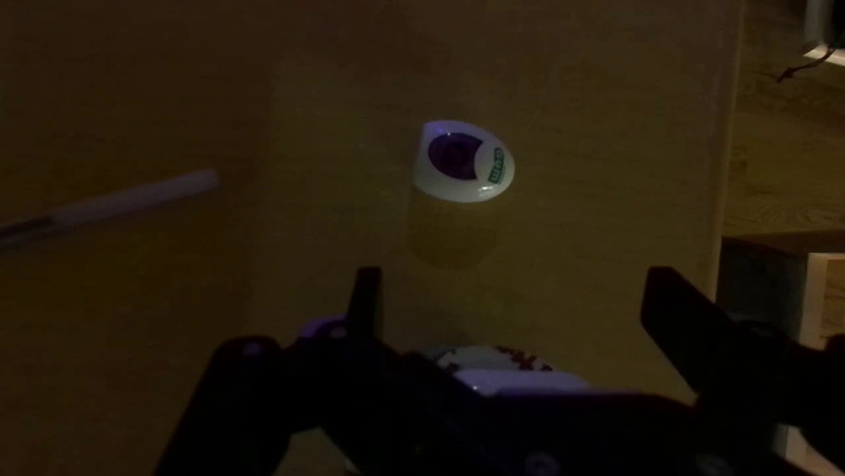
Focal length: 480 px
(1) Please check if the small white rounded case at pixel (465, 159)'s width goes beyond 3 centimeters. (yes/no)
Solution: Yes.
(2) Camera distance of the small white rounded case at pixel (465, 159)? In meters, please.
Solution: About 0.238 meters.
